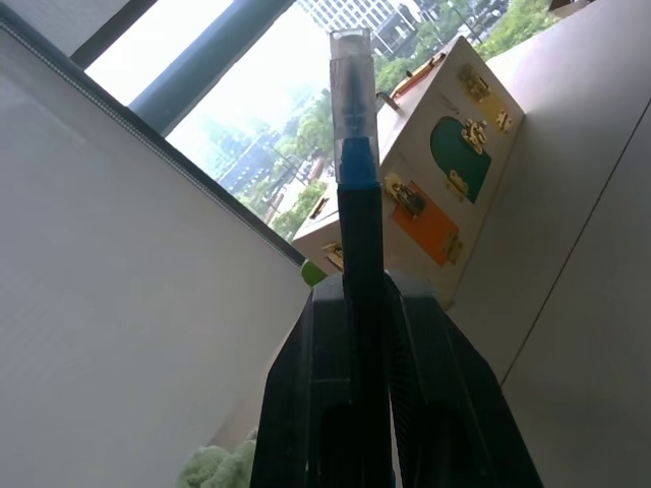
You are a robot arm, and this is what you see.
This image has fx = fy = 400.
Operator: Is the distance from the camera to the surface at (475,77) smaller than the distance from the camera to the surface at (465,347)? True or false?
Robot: False
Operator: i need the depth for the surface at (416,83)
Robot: Approx. 438 millimeters
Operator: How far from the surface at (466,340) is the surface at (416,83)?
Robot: Approx. 424 millimeters
